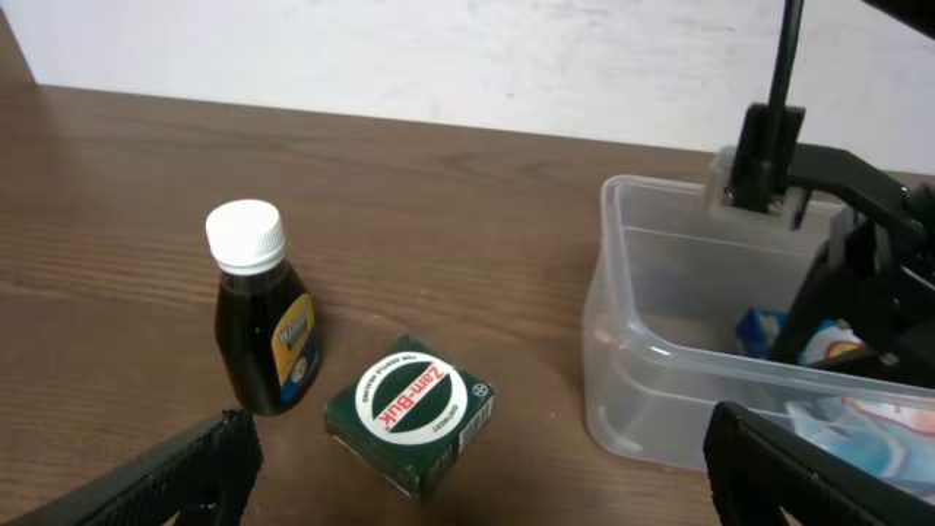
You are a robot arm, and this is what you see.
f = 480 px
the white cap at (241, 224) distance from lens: 20 cm.
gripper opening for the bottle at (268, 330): 4 cm.
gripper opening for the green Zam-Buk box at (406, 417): 6 cm.
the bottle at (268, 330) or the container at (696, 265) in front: The bottle.
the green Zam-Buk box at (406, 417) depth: 23 cm.
